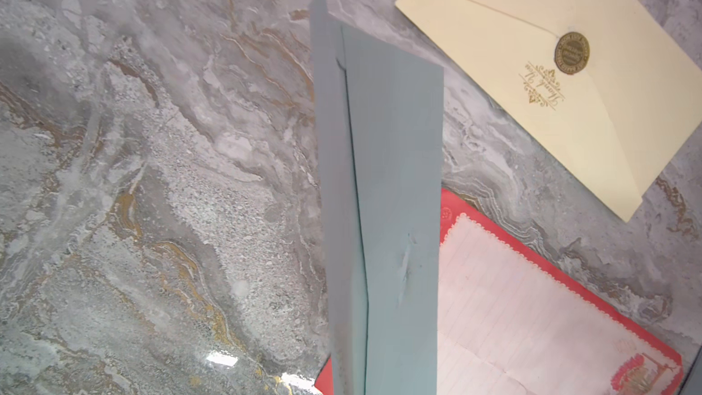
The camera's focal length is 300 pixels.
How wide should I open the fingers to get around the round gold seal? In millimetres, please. 24mm
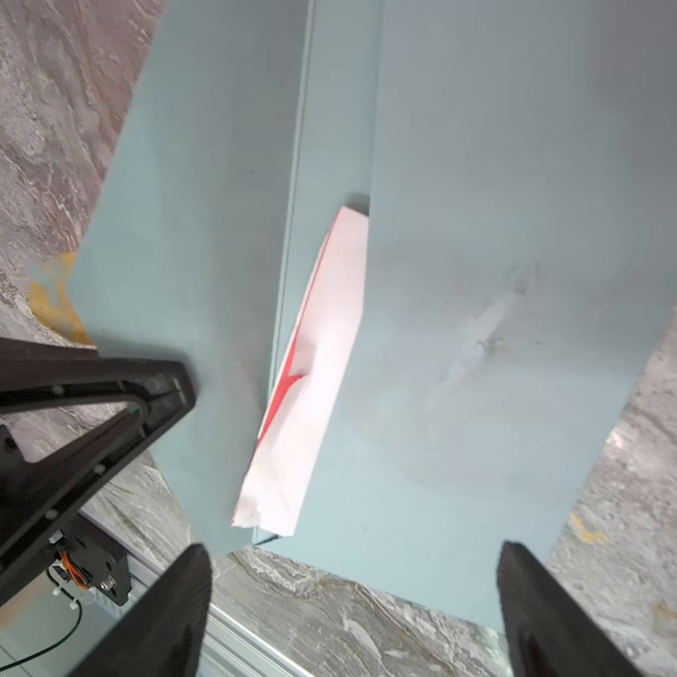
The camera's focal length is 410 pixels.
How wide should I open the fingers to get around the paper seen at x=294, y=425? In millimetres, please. 23mm
